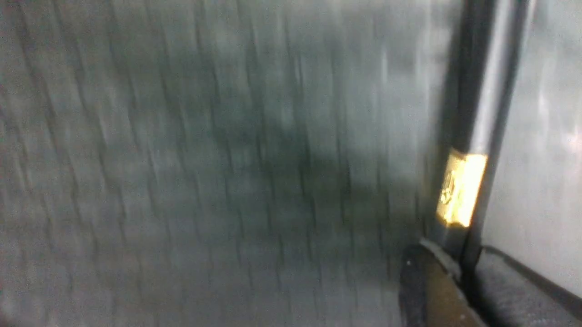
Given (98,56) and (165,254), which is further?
(165,254)

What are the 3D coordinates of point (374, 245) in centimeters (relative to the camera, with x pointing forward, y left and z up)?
(12.5, -2.3, -2.3)

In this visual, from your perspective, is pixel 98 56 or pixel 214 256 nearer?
pixel 98 56

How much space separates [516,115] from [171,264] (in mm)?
108

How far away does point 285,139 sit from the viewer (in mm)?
113

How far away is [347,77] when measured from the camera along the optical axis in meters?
0.11

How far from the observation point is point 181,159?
0.11 m

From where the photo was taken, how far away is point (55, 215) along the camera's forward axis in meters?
0.12

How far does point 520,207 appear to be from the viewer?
0.405 ft

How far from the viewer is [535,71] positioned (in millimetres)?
110

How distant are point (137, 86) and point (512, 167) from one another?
0.10 meters

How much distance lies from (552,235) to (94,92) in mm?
138

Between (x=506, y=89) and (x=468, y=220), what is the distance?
34mm

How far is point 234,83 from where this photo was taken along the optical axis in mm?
107

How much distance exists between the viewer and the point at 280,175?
11.7 cm

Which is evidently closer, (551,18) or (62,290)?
(551,18)

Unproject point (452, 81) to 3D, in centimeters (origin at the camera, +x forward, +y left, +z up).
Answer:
(11.0, -4.0, 2.4)

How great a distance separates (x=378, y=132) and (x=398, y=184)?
17mm

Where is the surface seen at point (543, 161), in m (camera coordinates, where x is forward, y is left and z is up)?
(0.119, -0.070, 0.003)

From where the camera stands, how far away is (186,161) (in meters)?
0.12

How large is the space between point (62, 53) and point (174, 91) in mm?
28
